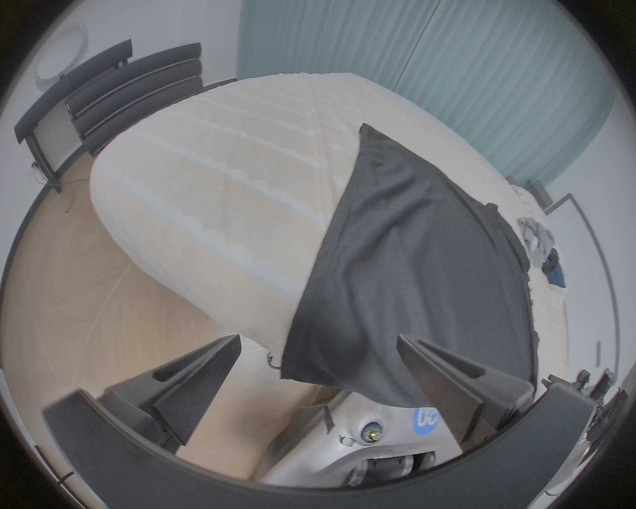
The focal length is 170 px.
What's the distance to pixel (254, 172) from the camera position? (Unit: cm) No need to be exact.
18 centimeters
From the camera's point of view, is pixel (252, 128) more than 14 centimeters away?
yes
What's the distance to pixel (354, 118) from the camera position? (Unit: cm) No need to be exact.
32 centimeters
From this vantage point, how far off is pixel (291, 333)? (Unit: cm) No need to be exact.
13 centimeters
